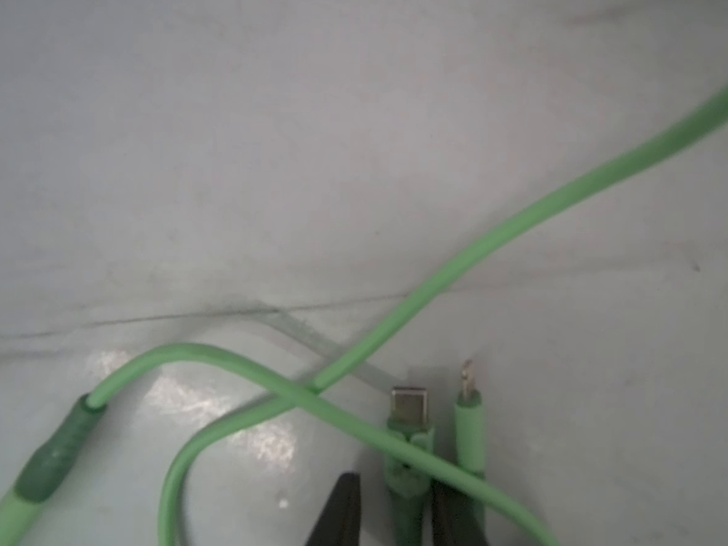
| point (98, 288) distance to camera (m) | 0.099 |
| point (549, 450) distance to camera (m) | 0.093 |
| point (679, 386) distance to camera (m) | 0.087 |
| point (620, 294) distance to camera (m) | 0.086 |
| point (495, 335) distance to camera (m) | 0.091 |
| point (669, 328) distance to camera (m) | 0.086 |
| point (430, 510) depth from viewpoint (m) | 0.097 |
